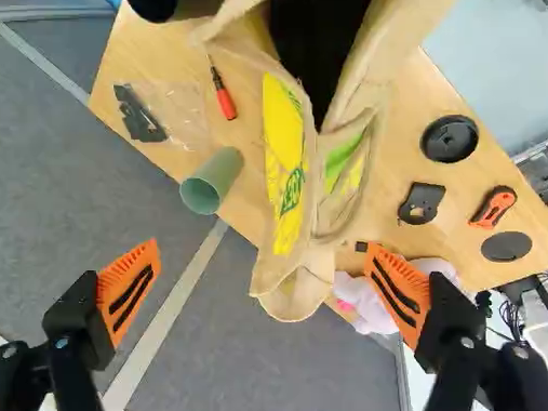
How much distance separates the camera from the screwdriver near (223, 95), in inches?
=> 21.6 inches
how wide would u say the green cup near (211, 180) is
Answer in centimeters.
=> 7.4 centimeters
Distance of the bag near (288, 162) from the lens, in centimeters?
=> 45.4 centimeters
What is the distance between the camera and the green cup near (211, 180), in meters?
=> 0.497 meters
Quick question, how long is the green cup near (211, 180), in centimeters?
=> 17.3 centimeters
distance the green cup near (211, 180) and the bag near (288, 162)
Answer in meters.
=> 0.152 meters
